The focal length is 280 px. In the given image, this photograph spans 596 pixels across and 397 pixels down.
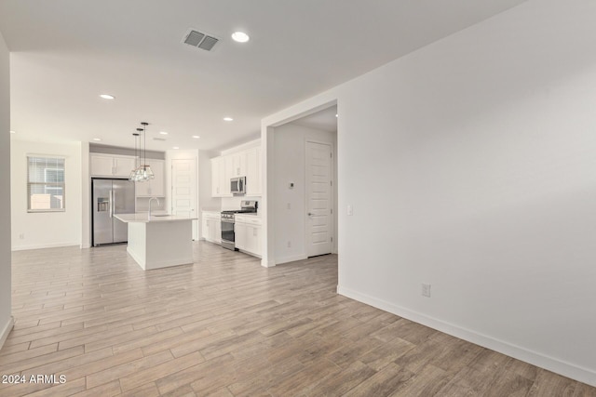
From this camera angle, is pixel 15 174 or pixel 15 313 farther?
pixel 15 174

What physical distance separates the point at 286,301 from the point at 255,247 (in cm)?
253

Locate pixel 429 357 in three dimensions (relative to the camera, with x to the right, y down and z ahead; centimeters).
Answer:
(104, 126, 221)

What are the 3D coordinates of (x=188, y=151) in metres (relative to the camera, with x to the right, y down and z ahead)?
(-3.28, -1.42, 8.39)

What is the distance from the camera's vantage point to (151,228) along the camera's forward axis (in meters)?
4.94

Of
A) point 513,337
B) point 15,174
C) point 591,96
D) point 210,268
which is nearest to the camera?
point 591,96

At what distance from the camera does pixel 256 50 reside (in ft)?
8.96

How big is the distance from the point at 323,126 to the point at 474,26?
339 cm

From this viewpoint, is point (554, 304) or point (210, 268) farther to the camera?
point (210, 268)

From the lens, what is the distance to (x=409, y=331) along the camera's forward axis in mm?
2633

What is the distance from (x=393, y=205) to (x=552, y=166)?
4.36 feet

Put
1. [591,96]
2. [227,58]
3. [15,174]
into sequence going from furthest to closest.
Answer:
[15,174]
[227,58]
[591,96]

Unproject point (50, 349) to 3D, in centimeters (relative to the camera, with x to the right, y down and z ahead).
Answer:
(-207, 126, 235)

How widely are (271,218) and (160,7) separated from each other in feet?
11.4

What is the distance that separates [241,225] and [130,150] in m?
4.43

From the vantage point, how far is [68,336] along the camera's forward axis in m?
2.57

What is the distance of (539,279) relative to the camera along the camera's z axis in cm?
208

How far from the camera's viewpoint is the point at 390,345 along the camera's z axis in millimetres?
2391

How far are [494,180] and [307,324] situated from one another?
6.92 feet

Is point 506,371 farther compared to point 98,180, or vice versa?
point 98,180

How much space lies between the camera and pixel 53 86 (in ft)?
11.6

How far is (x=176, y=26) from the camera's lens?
7.67 feet

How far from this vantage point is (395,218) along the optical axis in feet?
9.87
